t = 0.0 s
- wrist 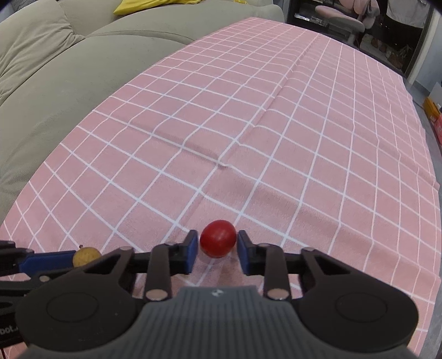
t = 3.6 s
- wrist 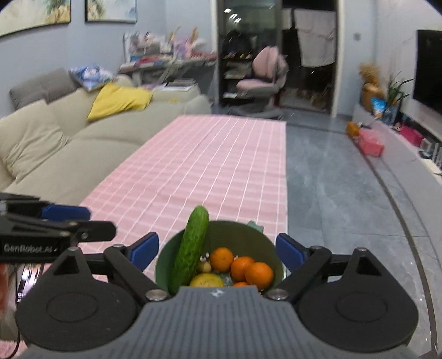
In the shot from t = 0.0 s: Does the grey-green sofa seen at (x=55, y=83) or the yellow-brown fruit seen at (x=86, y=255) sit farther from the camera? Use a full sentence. Given the grey-green sofa seen at (x=55, y=83) and the yellow-brown fruit seen at (x=86, y=255), the farther one from the lens is the grey-green sofa.
